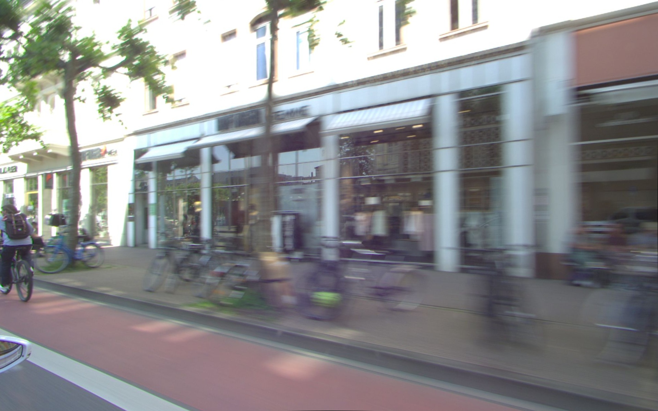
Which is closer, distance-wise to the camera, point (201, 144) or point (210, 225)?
point (201, 144)

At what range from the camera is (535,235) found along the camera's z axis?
789cm

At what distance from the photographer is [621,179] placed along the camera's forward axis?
1136 centimetres

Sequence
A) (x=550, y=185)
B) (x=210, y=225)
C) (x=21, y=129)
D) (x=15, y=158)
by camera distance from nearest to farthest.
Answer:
(x=550, y=185) < (x=210, y=225) < (x=21, y=129) < (x=15, y=158)

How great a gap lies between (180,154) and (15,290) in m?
7.16

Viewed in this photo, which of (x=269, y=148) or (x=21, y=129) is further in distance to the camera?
(x=21, y=129)

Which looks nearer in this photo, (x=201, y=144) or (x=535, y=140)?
(x=535, y=140)

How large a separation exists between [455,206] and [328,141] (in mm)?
4261

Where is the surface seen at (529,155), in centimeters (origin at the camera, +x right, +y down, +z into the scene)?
(467, -126, 784)

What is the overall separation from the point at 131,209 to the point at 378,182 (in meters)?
12.3

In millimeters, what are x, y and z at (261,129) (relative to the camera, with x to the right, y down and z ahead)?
(-1167, -1362, 5771)

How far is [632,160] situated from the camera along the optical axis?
11.2 metres

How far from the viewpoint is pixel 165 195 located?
49.7 feet

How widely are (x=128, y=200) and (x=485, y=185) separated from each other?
18.6 metres

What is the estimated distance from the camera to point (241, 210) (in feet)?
51.4

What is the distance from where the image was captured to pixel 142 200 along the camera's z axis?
52.6 feet

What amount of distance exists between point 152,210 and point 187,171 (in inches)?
97.5

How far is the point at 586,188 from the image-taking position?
419 inches

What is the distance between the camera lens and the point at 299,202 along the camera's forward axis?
11252mm

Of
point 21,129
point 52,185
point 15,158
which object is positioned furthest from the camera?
point 15,158

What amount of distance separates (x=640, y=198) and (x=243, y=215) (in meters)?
15.1

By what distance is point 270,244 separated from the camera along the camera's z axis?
579 centimetres

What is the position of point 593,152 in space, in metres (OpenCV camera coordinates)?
(9.23, -2.00, 11.76)
